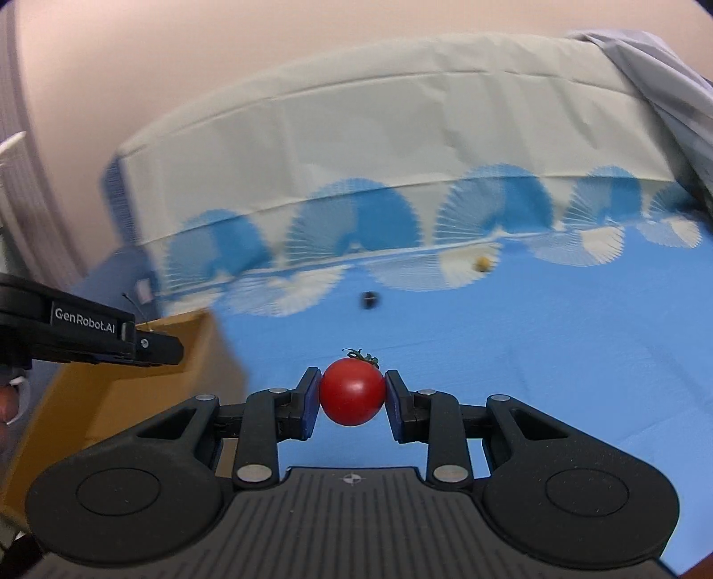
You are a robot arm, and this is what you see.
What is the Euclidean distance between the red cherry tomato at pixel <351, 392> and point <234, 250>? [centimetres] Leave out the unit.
61.5
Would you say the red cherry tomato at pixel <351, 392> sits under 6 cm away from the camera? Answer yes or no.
No.
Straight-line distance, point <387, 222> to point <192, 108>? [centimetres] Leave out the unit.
48.5
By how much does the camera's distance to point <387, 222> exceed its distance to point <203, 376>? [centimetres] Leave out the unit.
29.7
